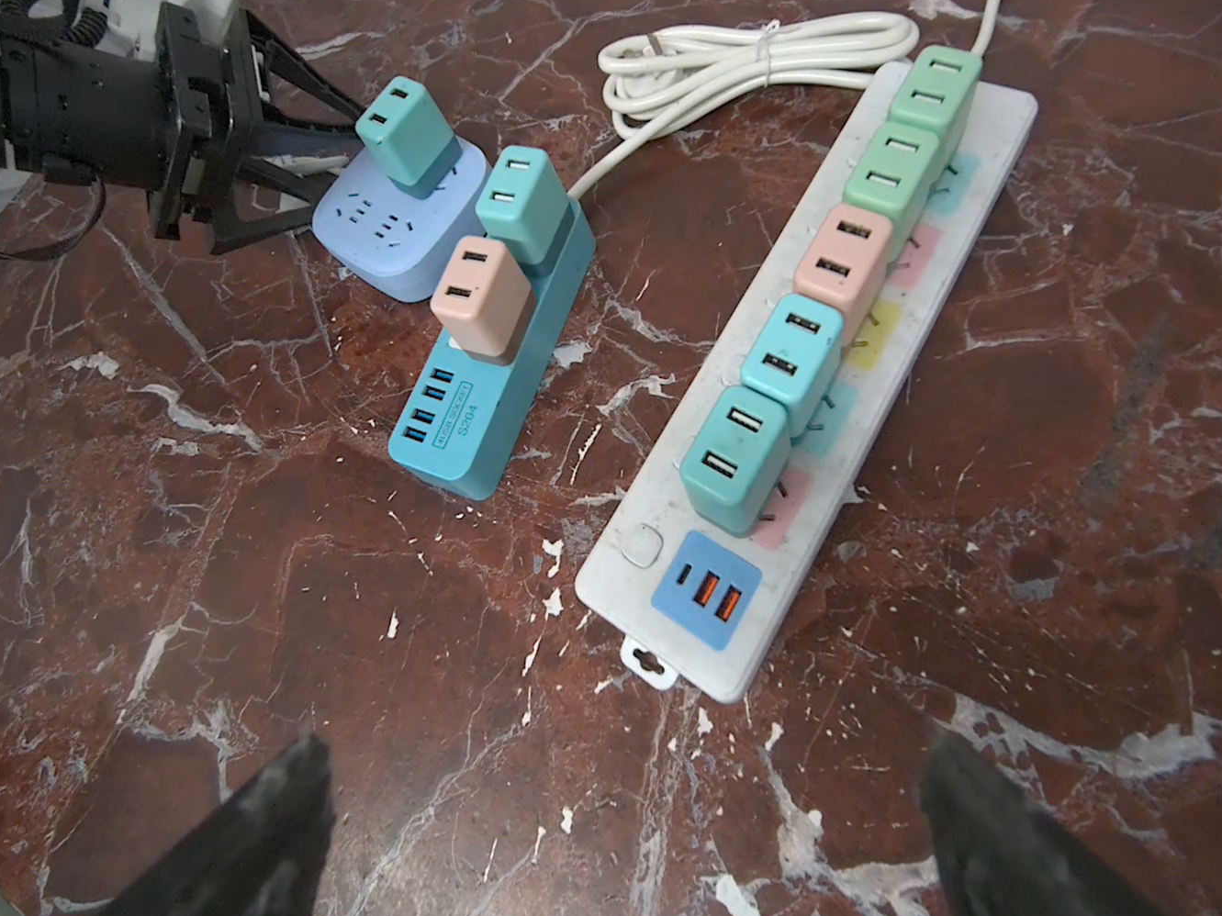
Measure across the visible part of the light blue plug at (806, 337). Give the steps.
Physical size ≈ 4.1 cm
Opposite edges: (772, 398), (825, 304)
Size in the image = √((825 - 772)² + (398 - 304)²) = 108 px
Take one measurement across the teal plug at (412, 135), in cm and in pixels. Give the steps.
Physical size ≈ 4.4 cm
Opposite edges: (380, 168), (439, 109)
Size in the image = √((439 - 380)² + (168 - 109)²) = 83 px
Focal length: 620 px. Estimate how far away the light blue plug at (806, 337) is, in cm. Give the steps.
Distance = focal length · physical size / size in the image = 620 · 4.1 / 108 = 23.5 cm
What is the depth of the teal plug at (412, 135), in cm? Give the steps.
Distance = focal length · physical size / size in the image = 620 · 4.4 / 83 = 32.9 cm
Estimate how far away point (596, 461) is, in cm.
31.6
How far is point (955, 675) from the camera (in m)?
0.24
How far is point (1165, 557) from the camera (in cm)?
24.4
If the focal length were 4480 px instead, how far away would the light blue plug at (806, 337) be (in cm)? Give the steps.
Distance = focal length · physical size / size in the image = 4480 · 4.1 / 108 = 170.1 cm
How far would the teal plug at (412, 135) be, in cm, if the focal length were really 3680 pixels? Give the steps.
Distance = focal length · physical size / size in the image = 3680 · 4.4 / 83 = 195.1 cm
